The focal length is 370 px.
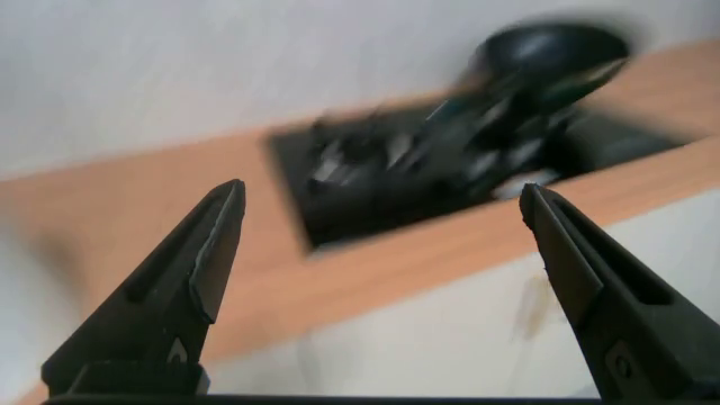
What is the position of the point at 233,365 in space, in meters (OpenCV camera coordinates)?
(-0.142, 0.187, 0.418)

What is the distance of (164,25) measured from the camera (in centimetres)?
72.0

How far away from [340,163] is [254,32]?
0.355 metres

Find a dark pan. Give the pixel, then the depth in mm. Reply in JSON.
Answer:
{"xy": [552, 51], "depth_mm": 736}

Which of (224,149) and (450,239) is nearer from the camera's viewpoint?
(450,239)

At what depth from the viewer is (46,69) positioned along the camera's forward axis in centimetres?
69.1

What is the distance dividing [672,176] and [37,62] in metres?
1.087

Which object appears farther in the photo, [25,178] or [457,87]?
[457,87]

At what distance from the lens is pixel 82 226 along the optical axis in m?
0.591

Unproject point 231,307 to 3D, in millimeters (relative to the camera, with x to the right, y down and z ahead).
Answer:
(-153, 128, 442)

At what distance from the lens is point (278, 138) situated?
2.732 feet

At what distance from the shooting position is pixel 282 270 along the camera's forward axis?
49.3cm

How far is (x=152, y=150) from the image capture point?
81.4 centimetres

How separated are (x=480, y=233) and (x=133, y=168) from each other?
0.681m

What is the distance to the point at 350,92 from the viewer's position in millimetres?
951

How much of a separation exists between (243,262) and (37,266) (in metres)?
0.221

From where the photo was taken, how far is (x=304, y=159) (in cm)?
74.7
